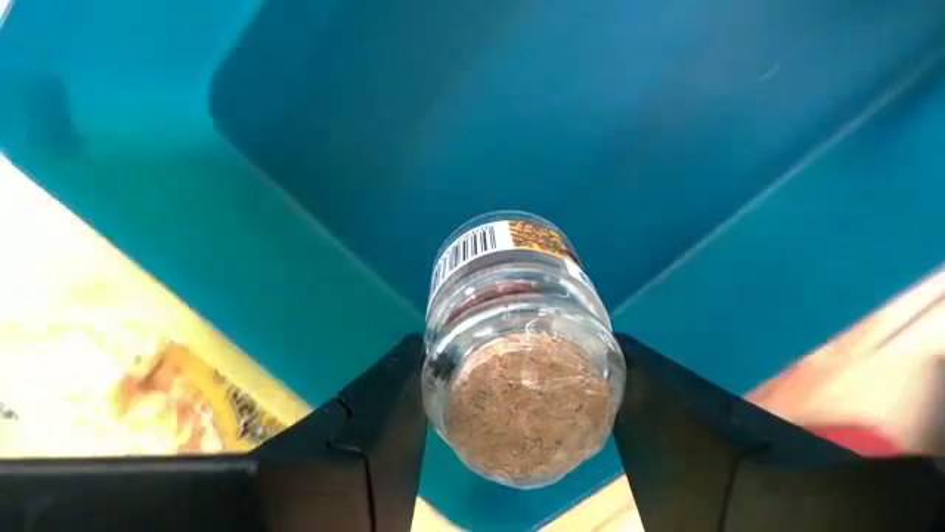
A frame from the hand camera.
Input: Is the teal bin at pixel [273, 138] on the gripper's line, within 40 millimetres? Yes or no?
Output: No.
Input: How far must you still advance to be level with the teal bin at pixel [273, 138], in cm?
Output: 8.6 centimetres from the fingertips.
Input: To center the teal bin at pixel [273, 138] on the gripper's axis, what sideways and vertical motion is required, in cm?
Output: It's 8.6 centimetres to the left and 4.1 centimetres up.
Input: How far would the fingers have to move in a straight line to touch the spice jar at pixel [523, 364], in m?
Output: roughly 0.030 metres
